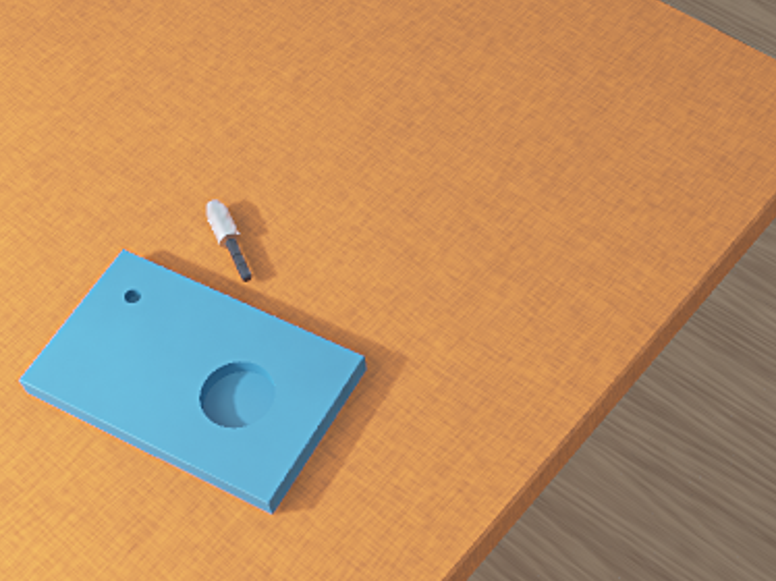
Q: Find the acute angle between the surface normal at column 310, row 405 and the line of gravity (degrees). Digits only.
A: 0
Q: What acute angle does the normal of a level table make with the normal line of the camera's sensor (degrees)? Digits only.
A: 34
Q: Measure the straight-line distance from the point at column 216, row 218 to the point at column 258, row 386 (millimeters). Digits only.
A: 112
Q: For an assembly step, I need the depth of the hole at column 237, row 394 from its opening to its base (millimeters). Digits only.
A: 11
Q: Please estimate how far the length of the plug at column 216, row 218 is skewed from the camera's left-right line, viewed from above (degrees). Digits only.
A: 67
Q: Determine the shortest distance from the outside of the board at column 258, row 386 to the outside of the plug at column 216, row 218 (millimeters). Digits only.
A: 16
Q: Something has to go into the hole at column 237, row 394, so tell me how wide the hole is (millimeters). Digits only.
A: 40
